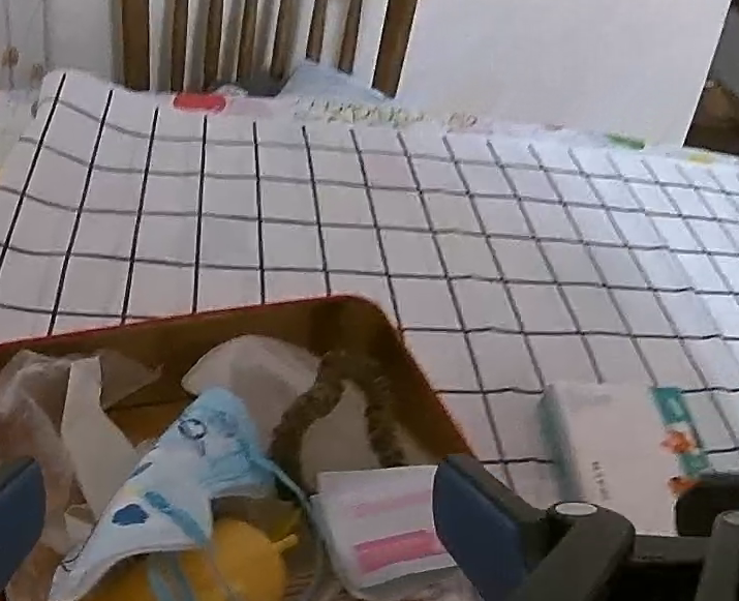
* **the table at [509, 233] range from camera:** 20.9 inches
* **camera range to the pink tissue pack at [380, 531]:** 9.9 inches
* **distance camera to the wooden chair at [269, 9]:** 45.5 inches
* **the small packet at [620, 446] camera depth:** 14.5 inches
